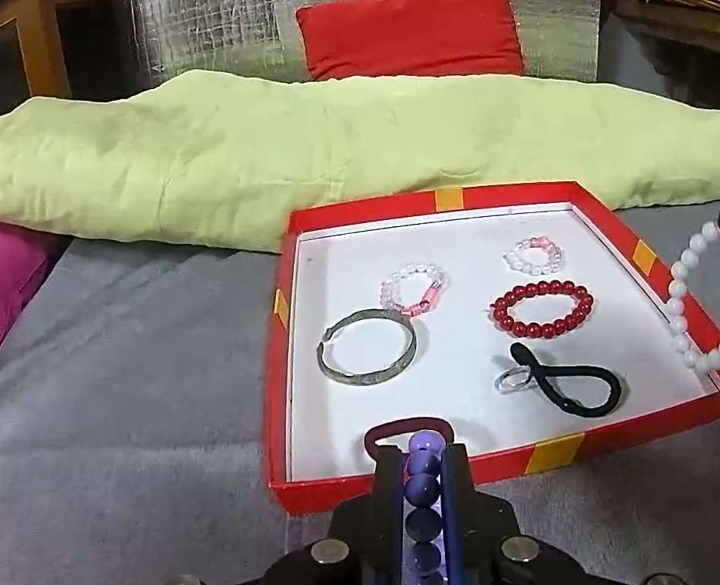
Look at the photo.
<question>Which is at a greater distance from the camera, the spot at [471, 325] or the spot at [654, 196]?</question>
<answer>spot at [654, 196]</answer>
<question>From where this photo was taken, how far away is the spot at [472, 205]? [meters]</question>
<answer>0.413</answer>
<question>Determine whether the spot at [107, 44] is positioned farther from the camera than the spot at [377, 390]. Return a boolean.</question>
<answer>true</answer>
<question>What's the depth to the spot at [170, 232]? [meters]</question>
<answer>0.395</answer>
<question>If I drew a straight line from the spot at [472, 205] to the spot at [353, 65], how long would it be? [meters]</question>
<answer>0.550</answer>
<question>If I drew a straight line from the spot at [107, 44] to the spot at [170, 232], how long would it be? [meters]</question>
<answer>0.736</answer>
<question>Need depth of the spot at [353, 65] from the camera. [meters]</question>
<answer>0.821</answer>
